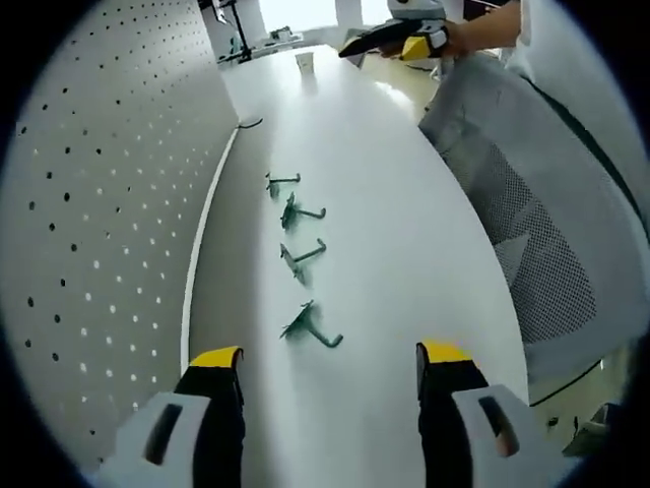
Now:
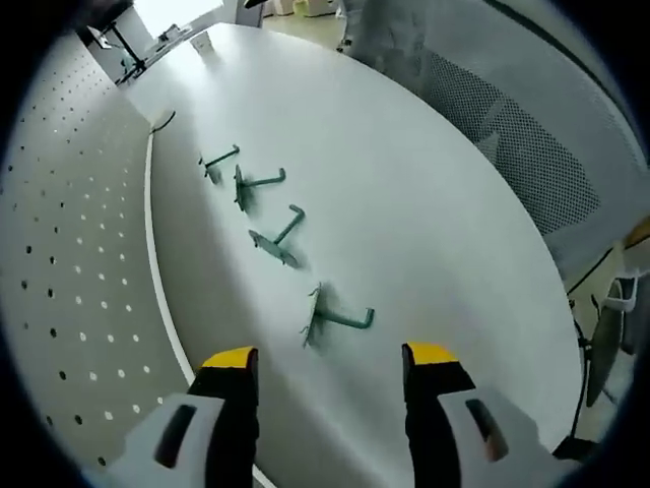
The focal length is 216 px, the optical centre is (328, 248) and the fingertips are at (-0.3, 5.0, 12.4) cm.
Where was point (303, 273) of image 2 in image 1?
[305, 289]
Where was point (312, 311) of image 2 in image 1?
[296, 317]
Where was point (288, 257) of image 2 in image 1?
[300, 274]
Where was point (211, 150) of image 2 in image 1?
[279, 170]
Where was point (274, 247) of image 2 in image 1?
[293, 263]
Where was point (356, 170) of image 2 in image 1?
[379, 231]
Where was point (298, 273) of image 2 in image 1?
[301, 287]
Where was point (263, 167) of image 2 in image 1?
[312, 201]
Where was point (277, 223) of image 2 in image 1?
[303, 247]
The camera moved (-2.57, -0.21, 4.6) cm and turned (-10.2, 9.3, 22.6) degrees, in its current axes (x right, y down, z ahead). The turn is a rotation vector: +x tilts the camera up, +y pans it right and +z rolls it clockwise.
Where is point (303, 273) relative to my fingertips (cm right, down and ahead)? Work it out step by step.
Same point in image 1: (305, 289)
Lens distortion: small
Corrected for the turn = (305, 289) rotated by (10.2, -9.3, -22.6) degrees = (281, 264)
Disparity in x = 281 − 303 = -22 px
Pixels from centre = 281 − 328 = -47 px
Depth = (focal length × move right − pixels from centre × move ahead) ÷ disparity = (216 × (-2.57) − (-47) × 4.6) ÷ (-22) = (-555.12 − (-216.2)) ÷ (-22) = -338.92 ÷ (-22) = 15.4 cm
Right of the camera = (x − centre x) × depth ÷ focal length = (303 − 328) × 15.4 ÷ 216 = -1.8 cm
Down from the camera = (y − centre y) × depth ÷ focal length = (273 − 248) × 15.4 ÷ 216 = 1.8 cm
From the fingertips = (right, down, depth) − fingertips = (-1.8, 1.8, 15.4) − (-0.3, 5.0, 12.4) = (-1.5, -3.2, 3.0) cm
If I closed now, would that point be between the fingertips? no
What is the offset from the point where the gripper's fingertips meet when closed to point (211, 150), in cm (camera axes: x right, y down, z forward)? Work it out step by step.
Same point in image 1: (279, 170)
Lens distortion: too large to triangulate
Depth by eye ≈ 20.8 cm
Right of the camera ≈ -13.8 cm
Down from the camera ≈ -11.4 cm
From the fingertips = (right, down, depth) − fingertips = (-13.8, -11.4, 20.8) − (-0.3, 5.0, 12.4) = (-13.5, -16.4, 8.4) cm
If I closed now, would that point be between the fingertips? no
